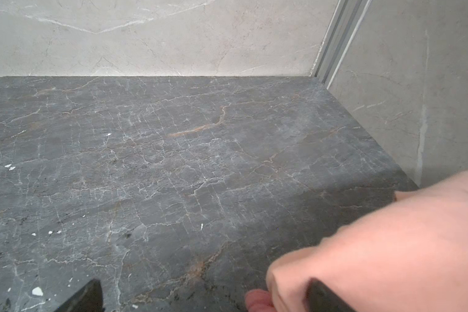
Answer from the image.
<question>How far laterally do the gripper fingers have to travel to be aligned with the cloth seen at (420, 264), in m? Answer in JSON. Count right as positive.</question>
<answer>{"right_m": 0.095}</answer>
